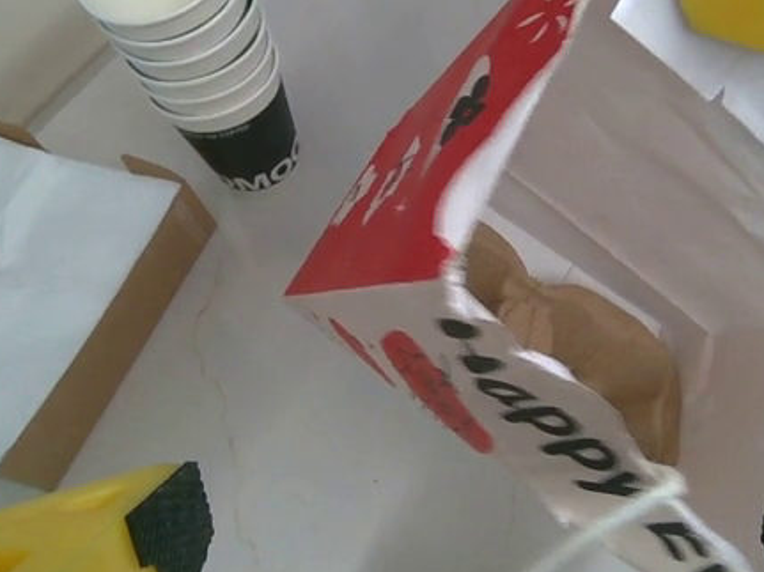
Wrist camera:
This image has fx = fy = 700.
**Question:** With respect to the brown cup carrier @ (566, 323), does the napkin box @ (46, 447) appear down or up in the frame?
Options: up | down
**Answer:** down

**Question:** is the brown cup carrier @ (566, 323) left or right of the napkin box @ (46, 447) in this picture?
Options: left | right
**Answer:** right

